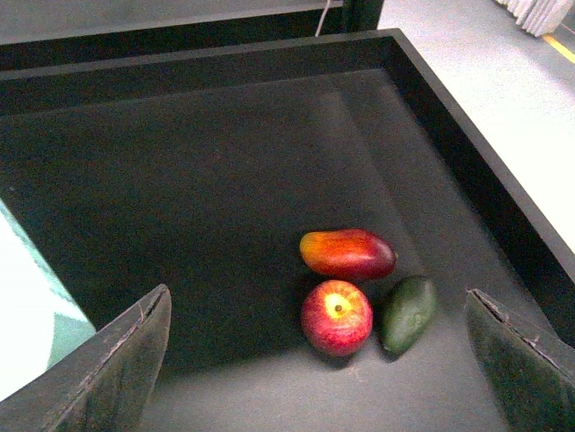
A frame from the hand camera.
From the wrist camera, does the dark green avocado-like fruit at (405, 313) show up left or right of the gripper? right
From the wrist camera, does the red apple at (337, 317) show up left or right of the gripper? right
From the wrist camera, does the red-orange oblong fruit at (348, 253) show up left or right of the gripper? right
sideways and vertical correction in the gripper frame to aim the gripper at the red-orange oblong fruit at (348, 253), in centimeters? right 6.8 cm and down 19.4 cm
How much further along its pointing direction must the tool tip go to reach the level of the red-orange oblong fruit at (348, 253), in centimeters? approx. 29.6 cm
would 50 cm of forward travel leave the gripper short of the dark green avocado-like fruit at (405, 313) nope
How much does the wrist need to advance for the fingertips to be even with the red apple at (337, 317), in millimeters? approx. 207 mm
